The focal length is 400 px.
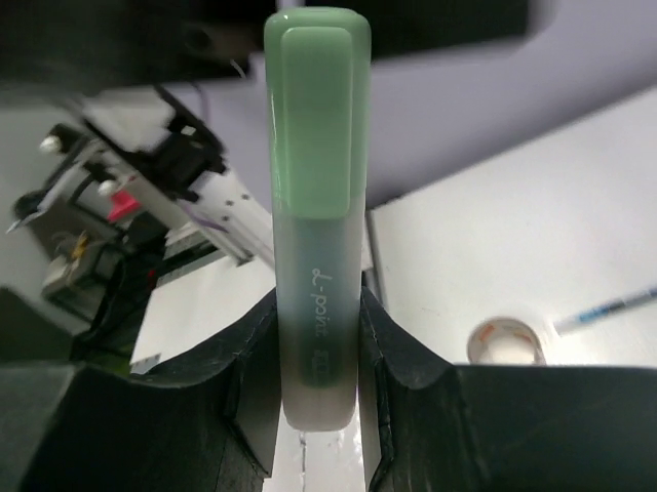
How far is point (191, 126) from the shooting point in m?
0.459

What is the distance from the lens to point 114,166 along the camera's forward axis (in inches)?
36.59

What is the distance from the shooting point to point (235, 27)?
130 millimetres

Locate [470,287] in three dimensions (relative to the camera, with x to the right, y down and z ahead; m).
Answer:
(0.199, 0.067, 0.602)

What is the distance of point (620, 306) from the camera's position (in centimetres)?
48.3

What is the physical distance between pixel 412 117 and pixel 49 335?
1.886 metres

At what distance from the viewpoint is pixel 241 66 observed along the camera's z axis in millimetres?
138

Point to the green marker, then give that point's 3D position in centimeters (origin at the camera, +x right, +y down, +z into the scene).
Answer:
(313, 205), at (-0.6, -0.9, 9.6)

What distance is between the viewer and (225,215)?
0.489 metres

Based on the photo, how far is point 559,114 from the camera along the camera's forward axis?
730 millimetres

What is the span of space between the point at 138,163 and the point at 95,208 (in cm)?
159.4

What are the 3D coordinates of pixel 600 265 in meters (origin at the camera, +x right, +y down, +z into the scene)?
(0.346, 0.030, 0.526)

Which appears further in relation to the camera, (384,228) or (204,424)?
(384,228)

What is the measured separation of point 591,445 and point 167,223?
1237 mm

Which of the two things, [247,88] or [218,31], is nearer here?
[218,31]

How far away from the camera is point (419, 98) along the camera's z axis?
0.697 meters

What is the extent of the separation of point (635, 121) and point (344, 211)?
745mm

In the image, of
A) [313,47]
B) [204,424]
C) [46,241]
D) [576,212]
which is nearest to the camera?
[204,424]
